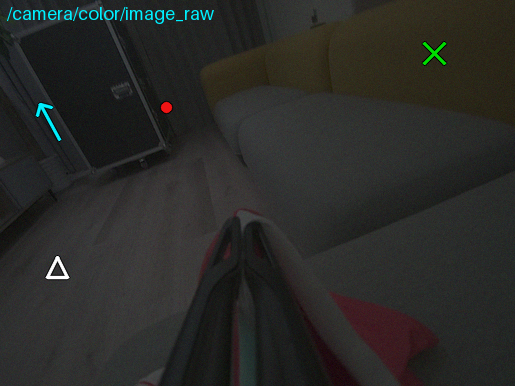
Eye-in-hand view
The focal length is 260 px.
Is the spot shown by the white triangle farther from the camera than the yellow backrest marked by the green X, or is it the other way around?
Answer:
spot shown by the white triangle
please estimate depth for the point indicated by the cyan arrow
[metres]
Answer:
2.85
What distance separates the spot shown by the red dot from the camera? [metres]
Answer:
3.31
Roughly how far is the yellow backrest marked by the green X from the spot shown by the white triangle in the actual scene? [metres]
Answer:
1.90
